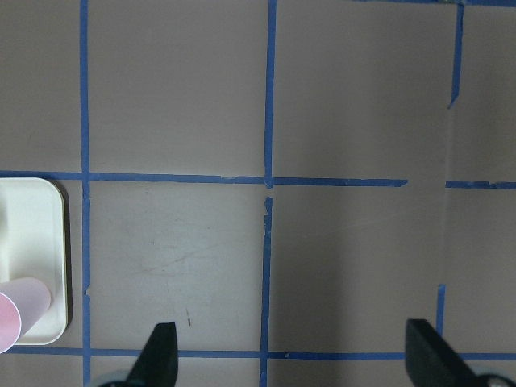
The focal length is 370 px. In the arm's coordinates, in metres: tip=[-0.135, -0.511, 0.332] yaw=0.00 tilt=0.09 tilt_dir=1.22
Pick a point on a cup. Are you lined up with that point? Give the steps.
Cup: at (26, 297)
Spot straight below the gripper: (264, 230)
Gap right in the picture: about -0.287 m
Gap up in the picture: about -0.066 m
Picture right, in the arm's axes = (cos(yaw), sin(yaw)) = (cos(0.00), sin(0.00)) = (1.000, 0.000)
Picture up, in the arm's axes = (-sin(yaw), cos(yaw)) = (0.000, 1.000)
Move = gap right * picture right + gap up * picture up = -0.287 * (1.000, 0.000) + (-0.066) * (0.000, 1.000) = (-0.287, -0.066) m
Target = tip + move = (-0.135, -0.511) + (-0.287, -0.066) = (-0.422, -0.577) m
Distance to move = sqrt((-0.287)^2 + (-0.066)^2) = 0.294 m
Lined up (within 0.02 m)? 0.294 >= 0.02, so no
